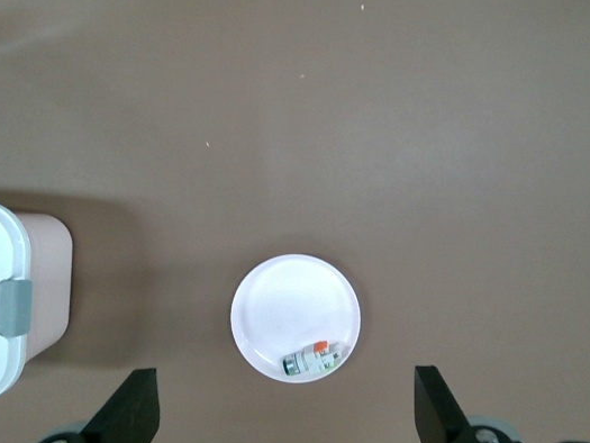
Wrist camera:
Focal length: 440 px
Tell me the distance between the spot at pixel (439, 105) and the spot at pixel (243, 294). In m, please.
=> 0.389 m
1 m — is the spot at pixel (317, 356) closer than that to the camera? Write 1 for yes and 0 for no.
=> 1
Along the viewing direction, how far away is the spot at pixel (133, 337)? In m, please.
=> 0.663 m
How far away from the viewer does the spot at pixel (463, 87) sit? In m, please.
=> 0.597 m
